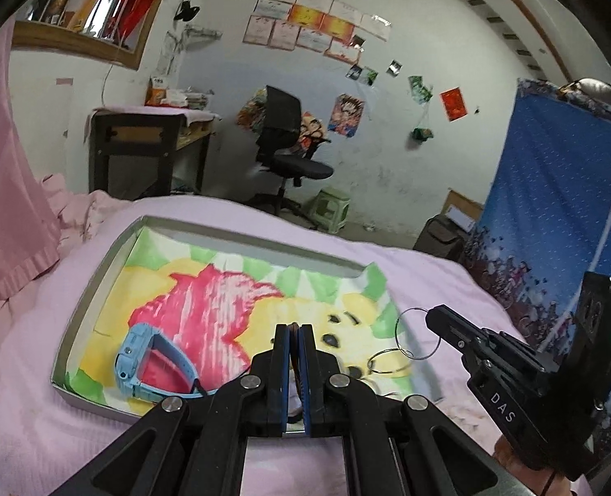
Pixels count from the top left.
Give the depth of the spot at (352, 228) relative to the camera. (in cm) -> ~231.2 centimeters
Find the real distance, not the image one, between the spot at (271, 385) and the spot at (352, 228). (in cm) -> ~229.2 centimeters
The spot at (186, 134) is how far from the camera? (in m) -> ~1.069 meters
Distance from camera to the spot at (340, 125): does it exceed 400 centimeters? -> no
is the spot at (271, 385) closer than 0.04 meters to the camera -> no
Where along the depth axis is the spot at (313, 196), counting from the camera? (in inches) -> ~85.6 inches
